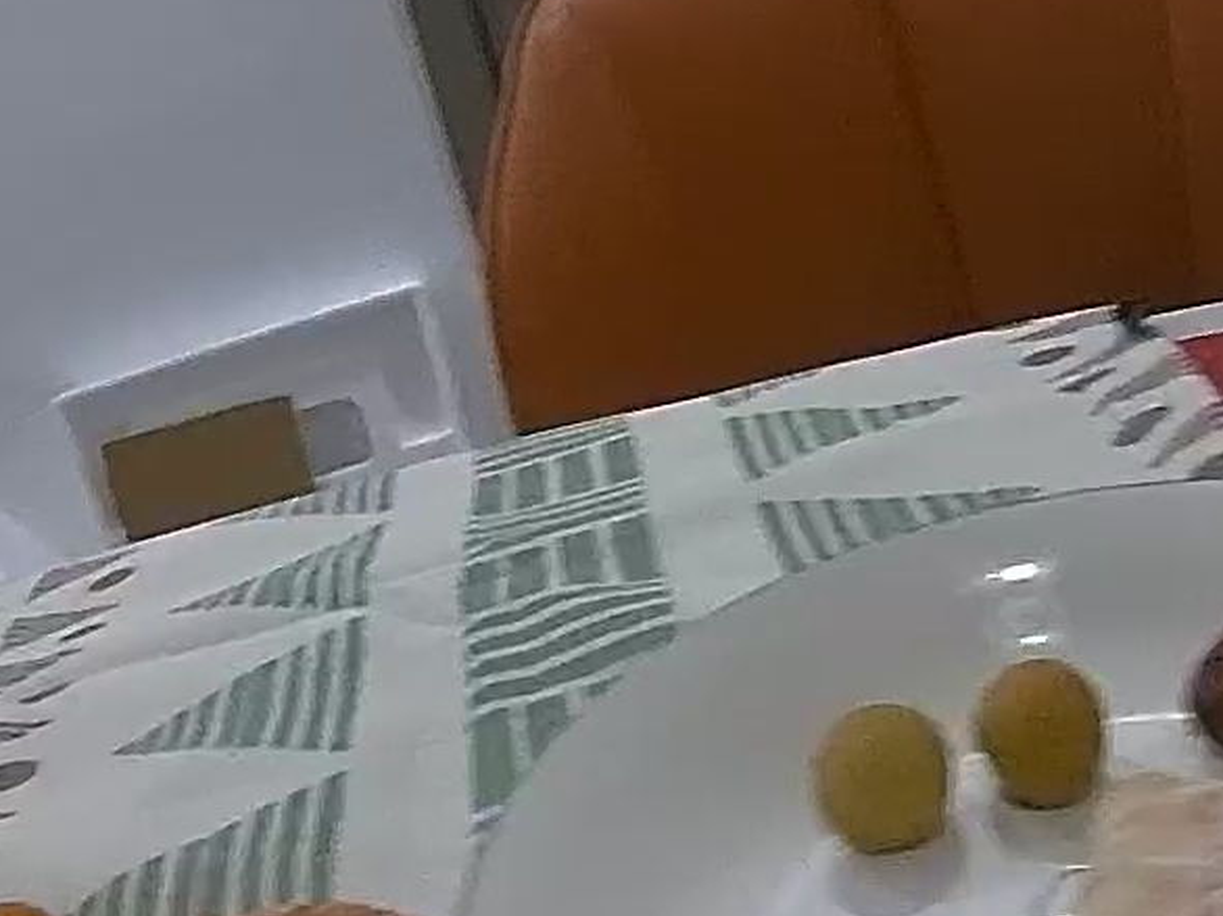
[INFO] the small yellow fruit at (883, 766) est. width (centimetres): 2.5
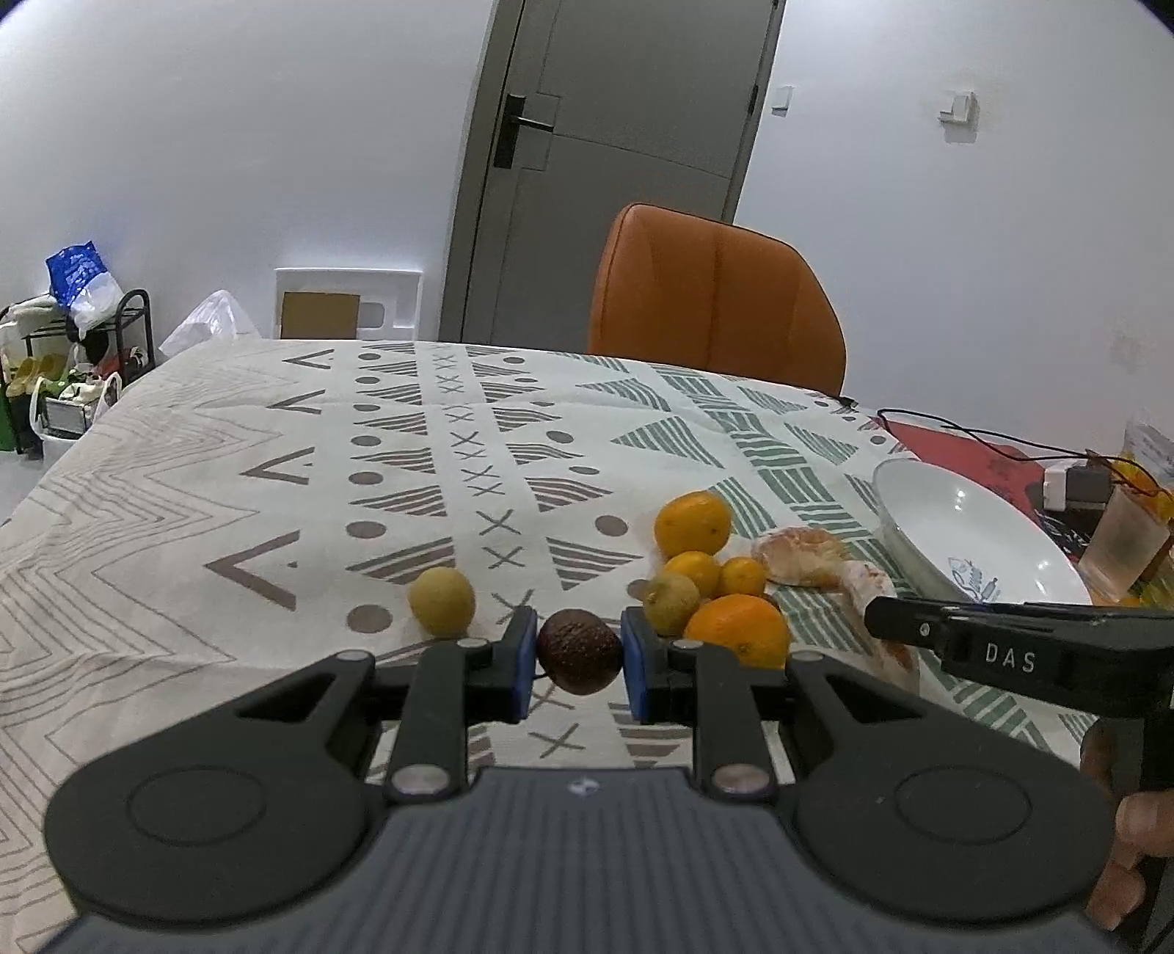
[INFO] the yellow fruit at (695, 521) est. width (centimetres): 3.8
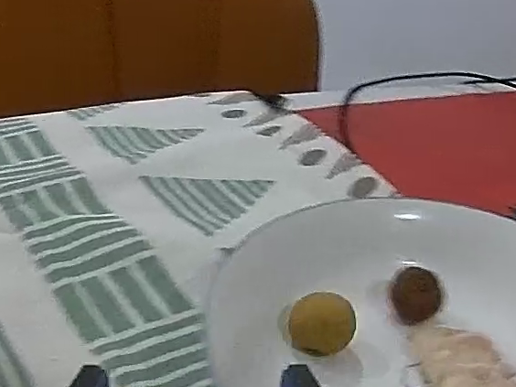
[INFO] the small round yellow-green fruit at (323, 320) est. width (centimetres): 2.8
